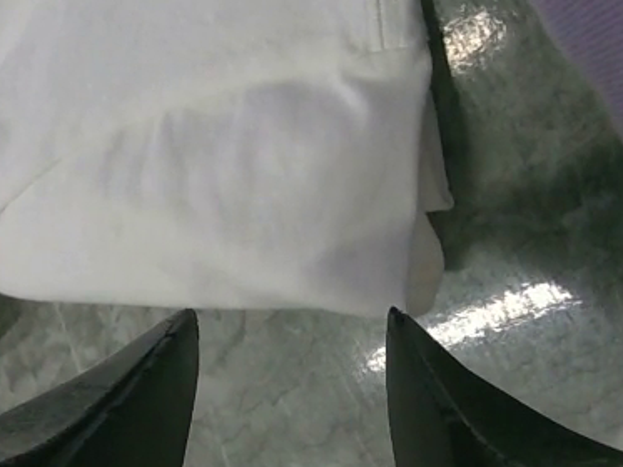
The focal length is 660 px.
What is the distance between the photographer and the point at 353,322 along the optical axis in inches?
7.80

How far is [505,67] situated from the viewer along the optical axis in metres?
0.15

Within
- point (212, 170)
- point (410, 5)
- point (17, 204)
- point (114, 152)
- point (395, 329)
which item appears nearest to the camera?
point (395, 329)

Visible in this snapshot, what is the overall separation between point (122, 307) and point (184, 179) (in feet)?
0.23

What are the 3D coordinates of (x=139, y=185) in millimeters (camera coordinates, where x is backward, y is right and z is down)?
(-229, -60, -16)

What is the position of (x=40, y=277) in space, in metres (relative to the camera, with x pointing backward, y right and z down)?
(-0.256, -0.106, 0.017)

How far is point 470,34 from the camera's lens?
153 millimetres

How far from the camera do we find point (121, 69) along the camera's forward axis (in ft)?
0.71

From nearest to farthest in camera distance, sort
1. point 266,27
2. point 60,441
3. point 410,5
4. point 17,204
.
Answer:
point 60,441 < point 410,5 < point 266,27 < point 17,204

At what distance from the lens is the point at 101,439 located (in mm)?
84

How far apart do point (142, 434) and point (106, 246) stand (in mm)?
151

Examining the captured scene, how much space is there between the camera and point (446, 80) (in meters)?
0.16

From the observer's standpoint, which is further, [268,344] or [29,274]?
[29,274]

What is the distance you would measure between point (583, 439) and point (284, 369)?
14.7 cm

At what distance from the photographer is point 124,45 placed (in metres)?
0.21

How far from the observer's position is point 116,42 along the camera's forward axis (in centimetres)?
21.4

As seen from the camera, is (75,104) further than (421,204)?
Yes

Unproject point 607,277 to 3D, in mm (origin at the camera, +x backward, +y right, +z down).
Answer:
(-154, 69, 10)

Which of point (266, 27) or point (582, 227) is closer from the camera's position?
point (582, 227)

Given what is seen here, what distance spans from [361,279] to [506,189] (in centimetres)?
4.4

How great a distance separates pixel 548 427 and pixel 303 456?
15.7cm

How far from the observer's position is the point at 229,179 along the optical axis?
0.21 metres
